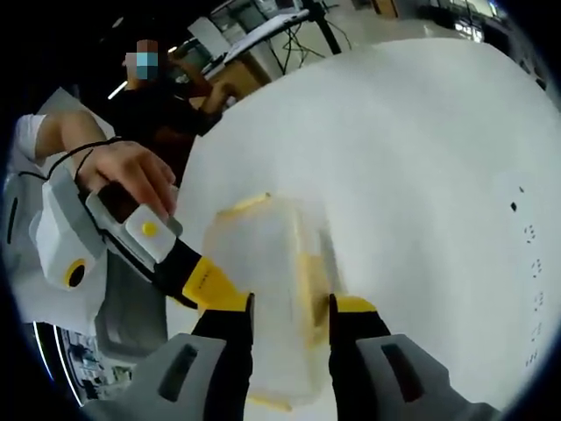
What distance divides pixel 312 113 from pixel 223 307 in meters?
0.31

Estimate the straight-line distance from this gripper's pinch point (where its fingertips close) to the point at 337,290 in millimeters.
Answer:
59

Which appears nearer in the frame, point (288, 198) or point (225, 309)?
point (225, 309)

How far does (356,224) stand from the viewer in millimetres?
183

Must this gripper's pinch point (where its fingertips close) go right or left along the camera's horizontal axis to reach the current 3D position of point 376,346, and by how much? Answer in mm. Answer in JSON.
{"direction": "right", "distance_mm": 21}

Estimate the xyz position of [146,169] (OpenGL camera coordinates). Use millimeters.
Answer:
(-107, 33, -108)

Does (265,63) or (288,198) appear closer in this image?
(288,198)

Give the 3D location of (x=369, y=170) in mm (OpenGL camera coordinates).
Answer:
(94, 49, -197)

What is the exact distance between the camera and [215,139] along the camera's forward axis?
43.1cm

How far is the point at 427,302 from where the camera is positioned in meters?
0.12

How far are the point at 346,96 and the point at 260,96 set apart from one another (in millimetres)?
252

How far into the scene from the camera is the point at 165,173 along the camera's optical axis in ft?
0.42

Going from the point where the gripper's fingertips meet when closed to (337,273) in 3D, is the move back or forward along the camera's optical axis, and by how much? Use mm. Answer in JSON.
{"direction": "forward", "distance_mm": 47}

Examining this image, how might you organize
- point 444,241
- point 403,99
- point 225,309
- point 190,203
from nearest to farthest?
1. point 225,309
2. point 444,241
3. point 403,99
4. point 190,203

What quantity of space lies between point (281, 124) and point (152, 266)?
0.999 ft

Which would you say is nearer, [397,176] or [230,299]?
[230,299]

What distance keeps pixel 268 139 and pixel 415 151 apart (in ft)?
0.77

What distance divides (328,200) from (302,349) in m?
0.17

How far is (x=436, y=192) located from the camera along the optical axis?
14.9 cm

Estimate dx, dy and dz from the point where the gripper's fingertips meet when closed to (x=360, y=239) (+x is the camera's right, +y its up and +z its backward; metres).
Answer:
(0.062, 0.029, -0.048)

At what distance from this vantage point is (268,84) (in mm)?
427

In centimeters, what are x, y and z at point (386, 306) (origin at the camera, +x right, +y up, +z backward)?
(9.1, -8.6, -13.9)

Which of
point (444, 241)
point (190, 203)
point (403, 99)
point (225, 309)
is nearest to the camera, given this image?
point (225, 309)

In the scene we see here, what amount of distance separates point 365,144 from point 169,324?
1.535ft

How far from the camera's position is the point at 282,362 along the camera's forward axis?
15.7cm

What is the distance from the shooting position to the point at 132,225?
7.7 centimetres

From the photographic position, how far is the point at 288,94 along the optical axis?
1.145 ft
